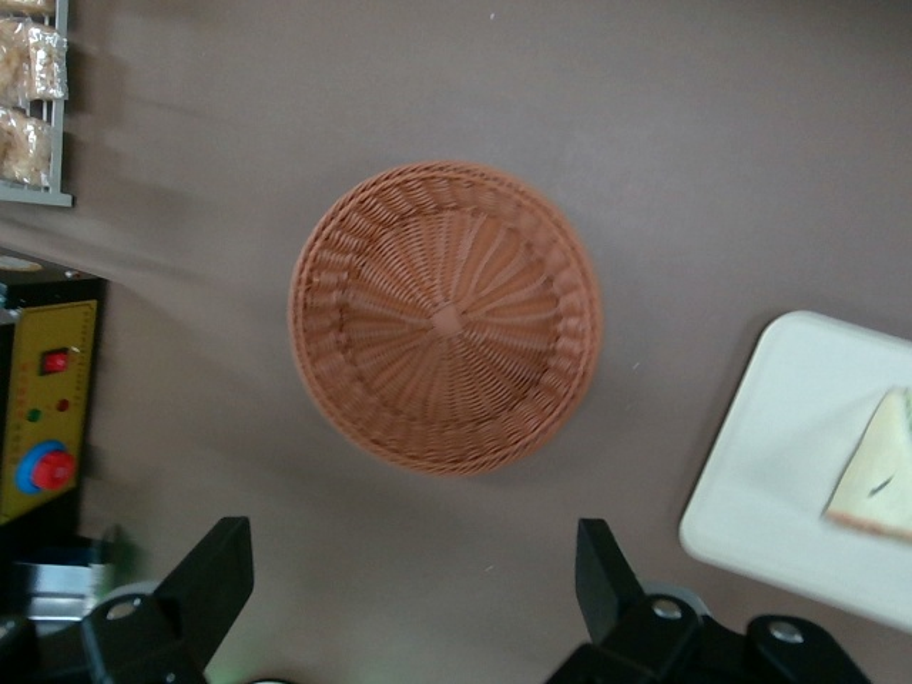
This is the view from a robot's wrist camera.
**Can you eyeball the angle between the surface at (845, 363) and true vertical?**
90 degrees

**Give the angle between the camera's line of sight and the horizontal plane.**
77 degrees

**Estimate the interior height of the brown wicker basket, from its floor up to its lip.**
45mm

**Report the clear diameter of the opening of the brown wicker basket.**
277mm

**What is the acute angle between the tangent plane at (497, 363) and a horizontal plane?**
2 degrees

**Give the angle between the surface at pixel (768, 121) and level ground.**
0 degrees

